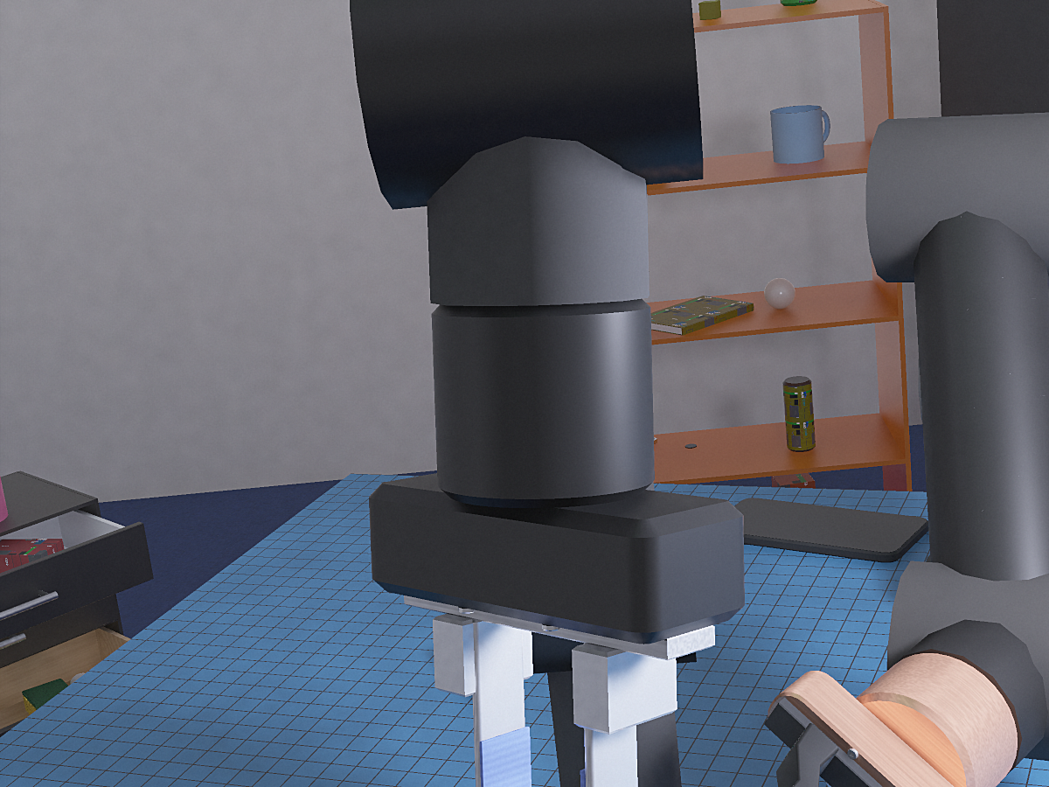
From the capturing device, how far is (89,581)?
2.550m

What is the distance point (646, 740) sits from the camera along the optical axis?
853 millimetres

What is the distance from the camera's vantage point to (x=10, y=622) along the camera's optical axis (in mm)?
2471

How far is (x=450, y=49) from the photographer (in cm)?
44.9

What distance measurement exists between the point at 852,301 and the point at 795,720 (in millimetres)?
2473

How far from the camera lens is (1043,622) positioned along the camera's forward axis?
2.768 feet

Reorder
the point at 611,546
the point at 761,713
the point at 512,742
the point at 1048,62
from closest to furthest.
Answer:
1. the point at 611,546
2. the point at 512,742
3. the point at 761,713
4. the point at 1048,62

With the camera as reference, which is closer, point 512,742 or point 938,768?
point 512,742

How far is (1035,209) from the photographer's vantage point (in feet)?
3.125

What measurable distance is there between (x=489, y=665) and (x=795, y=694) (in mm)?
314

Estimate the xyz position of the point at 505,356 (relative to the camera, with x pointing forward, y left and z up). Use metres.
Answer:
(0.467, 0.005, 0.010)

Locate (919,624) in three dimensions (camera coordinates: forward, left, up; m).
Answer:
(0.868, -0.196, -0.115)

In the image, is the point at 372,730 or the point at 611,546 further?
the point at 372,730

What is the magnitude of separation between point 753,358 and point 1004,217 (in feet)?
10.427

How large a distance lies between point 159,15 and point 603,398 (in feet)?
12.018

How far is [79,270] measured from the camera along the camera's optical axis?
410.8 cm

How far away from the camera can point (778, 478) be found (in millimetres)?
3329
